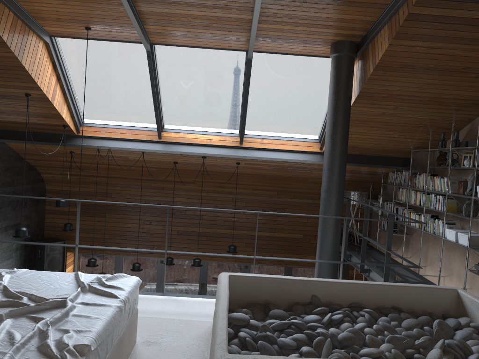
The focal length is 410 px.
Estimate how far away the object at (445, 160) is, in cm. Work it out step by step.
Opposite edges: (436, 158), (458, 158)
Actual size ≈ 30.5 cm
Size in pixels = 458 - 436 = 22 px
Distance = focal length × actual size / size in pixels = 410 × 30.5 / 22 = 568.4 cm
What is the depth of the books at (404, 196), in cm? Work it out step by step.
Opposite edges: (396, 195), (411, 195)
Actual size ≈ 23.7 cm
Size in pixels = 411 - 396 = 15 px
Distance = focal length × actual size / size in pixels = 410 × 23.7 / 15 = 647.8 cm
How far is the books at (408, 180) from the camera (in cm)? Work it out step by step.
Opposite edges: (407, 171), (407, 186)
Actual size ≈ 24.2 cm
Size in pixels = 186 - 171 = 15 px
Distance = focal length × actual size / size in pixels = 410 × 24.2 / 15 = 661.5 cm
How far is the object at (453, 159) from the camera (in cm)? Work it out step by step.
Opposite edges: (451, 151), (451, 167)
Actual size ≈ 20.6 cm
Size in pixels = 167 - 151 = 16 px
Distance = focal length × actual size / size in pixels = 410 × 20.6 / 16 = 527.9 cm
